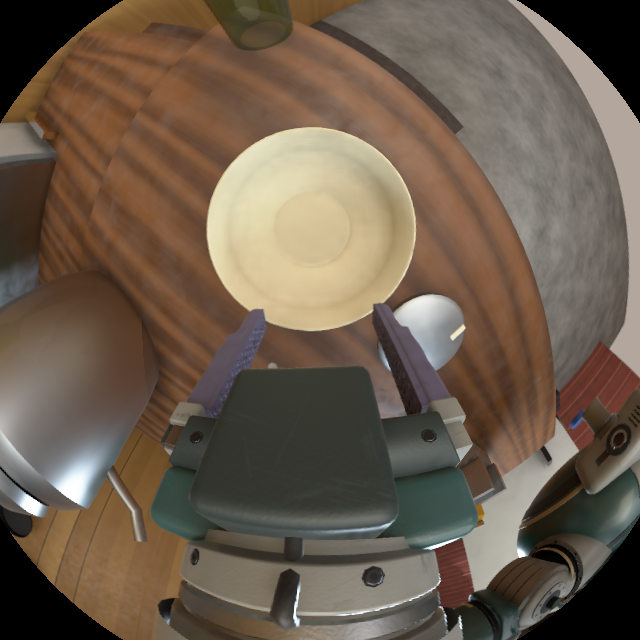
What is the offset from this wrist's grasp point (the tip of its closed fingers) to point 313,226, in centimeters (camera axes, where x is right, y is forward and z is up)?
(-0.5, 4.1, 8.9)

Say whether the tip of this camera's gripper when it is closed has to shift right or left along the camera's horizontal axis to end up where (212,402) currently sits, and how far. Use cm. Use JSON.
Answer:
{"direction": "left", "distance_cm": 4.3}

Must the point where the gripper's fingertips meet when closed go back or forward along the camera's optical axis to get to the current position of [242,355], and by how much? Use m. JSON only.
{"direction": "back", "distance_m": 0.051}

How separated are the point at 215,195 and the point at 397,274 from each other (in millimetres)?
172

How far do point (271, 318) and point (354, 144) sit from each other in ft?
0.56

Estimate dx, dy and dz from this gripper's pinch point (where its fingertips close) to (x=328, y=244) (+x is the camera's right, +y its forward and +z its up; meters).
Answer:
(0.010, 0.049, 0.072)

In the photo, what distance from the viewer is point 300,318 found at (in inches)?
8.57

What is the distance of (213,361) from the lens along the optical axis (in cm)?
10.7

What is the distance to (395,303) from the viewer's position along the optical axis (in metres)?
0.25

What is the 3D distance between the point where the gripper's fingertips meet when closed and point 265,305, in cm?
6.9

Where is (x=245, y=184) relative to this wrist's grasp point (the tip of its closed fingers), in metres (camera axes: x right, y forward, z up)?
(-0.067, 0.005, 0.120)

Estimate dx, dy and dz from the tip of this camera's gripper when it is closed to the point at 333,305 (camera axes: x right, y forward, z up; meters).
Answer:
(0.015, 0.057, 0.011)

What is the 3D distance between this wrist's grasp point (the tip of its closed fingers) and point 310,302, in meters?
0.06

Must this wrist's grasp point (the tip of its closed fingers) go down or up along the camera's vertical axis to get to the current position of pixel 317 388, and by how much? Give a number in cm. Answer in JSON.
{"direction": "down", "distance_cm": 1.7}

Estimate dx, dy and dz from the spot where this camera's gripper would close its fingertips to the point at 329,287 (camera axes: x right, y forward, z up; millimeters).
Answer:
(11, 61, 30)

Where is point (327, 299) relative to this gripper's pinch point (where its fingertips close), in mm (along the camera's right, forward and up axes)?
(9, 61, 18)

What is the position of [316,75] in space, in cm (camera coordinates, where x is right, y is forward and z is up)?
(-0.4, 13.5, 25.3)

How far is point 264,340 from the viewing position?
0.28 m

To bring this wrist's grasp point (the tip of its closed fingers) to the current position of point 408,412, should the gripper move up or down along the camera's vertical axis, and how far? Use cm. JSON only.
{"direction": "down", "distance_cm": 4.3}

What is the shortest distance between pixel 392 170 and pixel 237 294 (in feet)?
0.56
